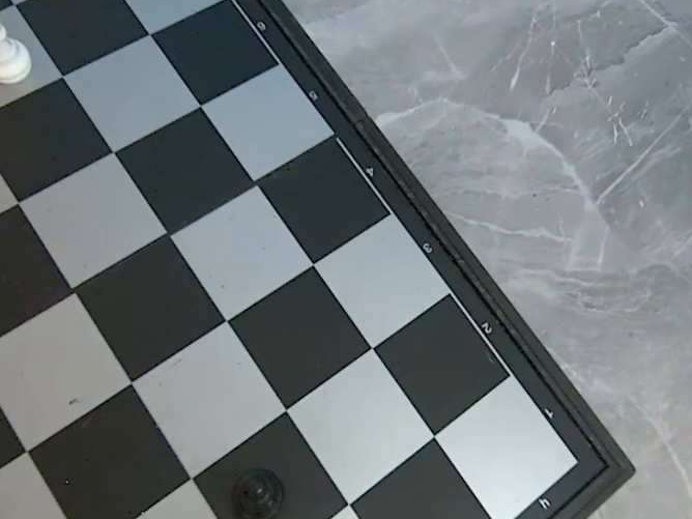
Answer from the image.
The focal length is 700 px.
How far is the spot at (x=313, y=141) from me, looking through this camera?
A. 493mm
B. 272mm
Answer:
B
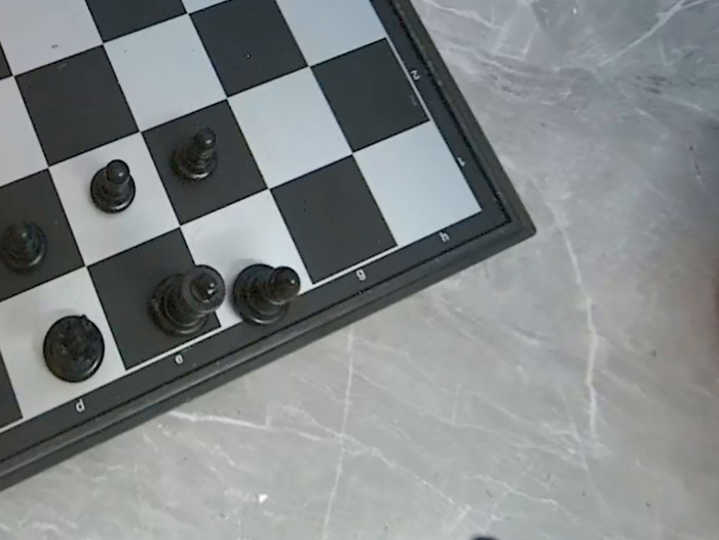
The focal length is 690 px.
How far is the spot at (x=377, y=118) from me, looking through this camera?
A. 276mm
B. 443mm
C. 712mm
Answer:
A
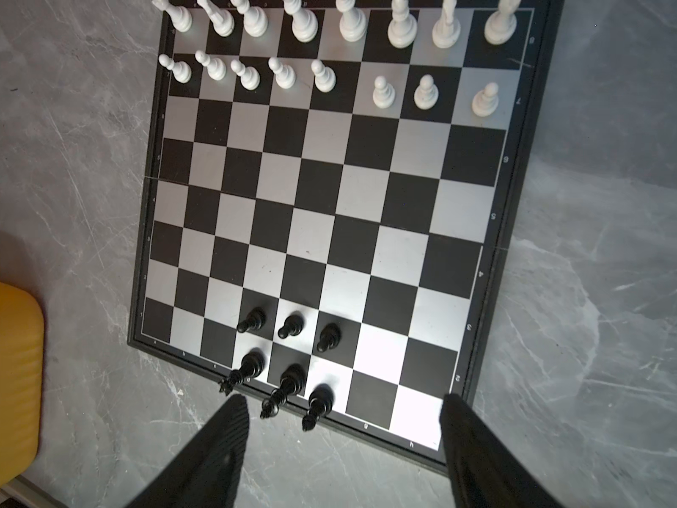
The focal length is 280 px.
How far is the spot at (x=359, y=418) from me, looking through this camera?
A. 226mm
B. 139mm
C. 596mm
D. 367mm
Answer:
A
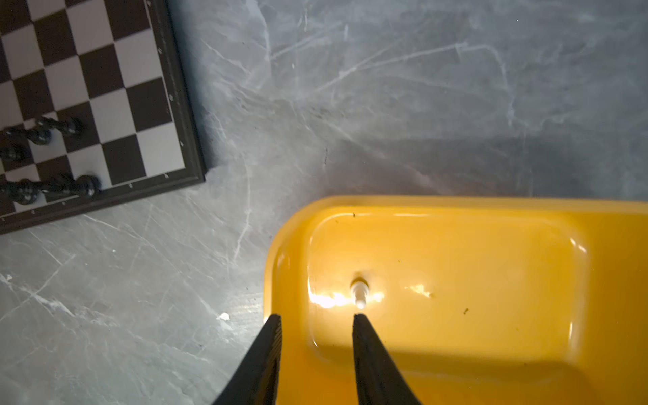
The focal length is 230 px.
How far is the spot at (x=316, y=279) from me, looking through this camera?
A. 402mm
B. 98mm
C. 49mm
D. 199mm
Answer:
D
